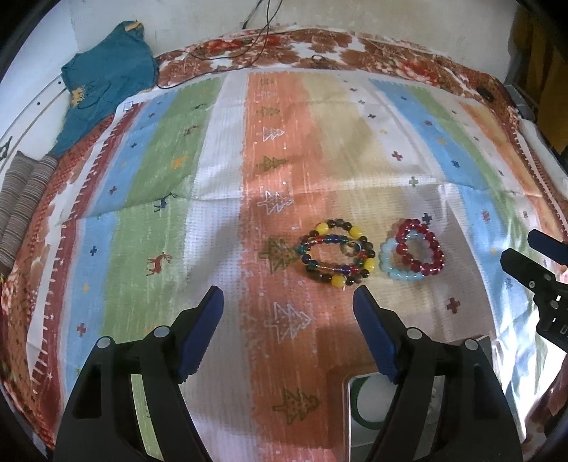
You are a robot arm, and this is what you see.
In camera coordinates, the jewelry box near 369,402 has a depth of 144 mm.
Measured from the camera, the floral bedspread near 284,46 sits behind the striped cloth near 178,185 by 252 mm.
Point 176,299 sits 193 mm from the camera.
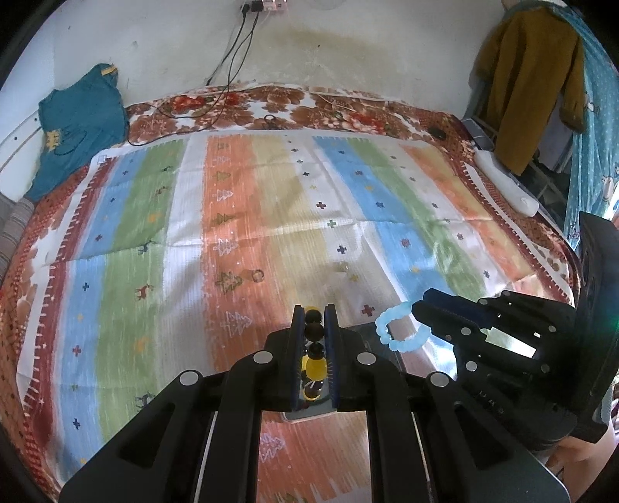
In camera coordinates, the metal tray near 310,413 has a depth of 187 mm.
Measured from the camera, point 421,193 sits behind point 230,326 by 299 mm.
The striped bedspread near 271,217 sits 423 mm from the camera.
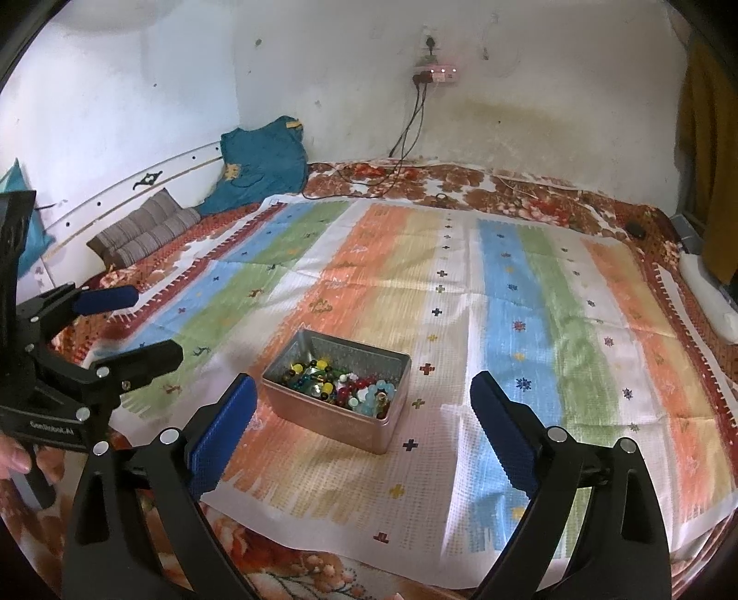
In camera coordinates, the tin near 337,416 has a depth of 250 mm.
Measured from the camera, the beads near 344,381 sits behind point 204,477 by 281 mm.
Point 400,365 sits 305 mm from the camera.
